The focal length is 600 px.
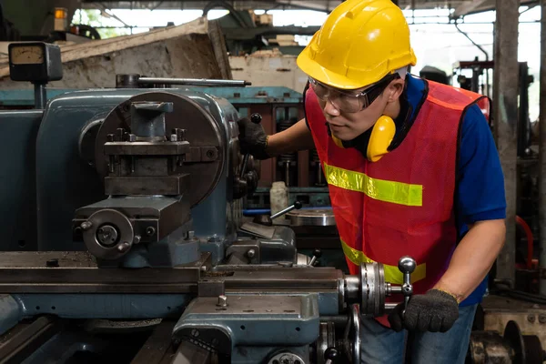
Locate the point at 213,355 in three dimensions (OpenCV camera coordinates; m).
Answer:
(-0.10, 0.30, 1.04)

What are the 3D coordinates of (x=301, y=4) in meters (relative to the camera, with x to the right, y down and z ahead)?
(0.50, -3.11, 10.45)

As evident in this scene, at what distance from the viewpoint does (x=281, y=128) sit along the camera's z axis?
2867 mm

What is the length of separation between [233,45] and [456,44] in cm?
585

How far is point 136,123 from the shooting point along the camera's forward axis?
1.12 meters

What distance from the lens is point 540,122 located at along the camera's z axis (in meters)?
2.70

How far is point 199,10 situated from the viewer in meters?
11.3

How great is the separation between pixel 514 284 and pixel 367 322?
1.57m

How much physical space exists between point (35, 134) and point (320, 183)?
1635 millimetres

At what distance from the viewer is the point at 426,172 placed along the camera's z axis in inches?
53.9

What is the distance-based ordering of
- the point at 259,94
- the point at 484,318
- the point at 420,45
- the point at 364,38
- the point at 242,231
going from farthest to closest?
the point at 420,45
the point at 259,94
the point at 484,318
the point at 242,231
the point at 364,38

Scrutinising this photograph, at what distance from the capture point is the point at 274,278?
114cm

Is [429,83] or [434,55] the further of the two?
[434,55]

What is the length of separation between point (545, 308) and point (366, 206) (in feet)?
4.71

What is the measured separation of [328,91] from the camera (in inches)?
51.3

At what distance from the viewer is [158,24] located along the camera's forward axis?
1165cm

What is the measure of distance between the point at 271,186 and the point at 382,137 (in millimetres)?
1522

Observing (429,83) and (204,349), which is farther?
(429,83)

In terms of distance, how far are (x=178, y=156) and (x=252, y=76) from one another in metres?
3.13

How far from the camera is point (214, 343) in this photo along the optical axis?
3.23 feet

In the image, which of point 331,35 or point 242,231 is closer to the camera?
point 331,35

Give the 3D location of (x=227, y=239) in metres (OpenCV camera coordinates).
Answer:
(-0.11, 0.14, 1.47)

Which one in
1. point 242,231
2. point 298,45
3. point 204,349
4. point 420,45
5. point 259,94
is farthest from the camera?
point 420,45
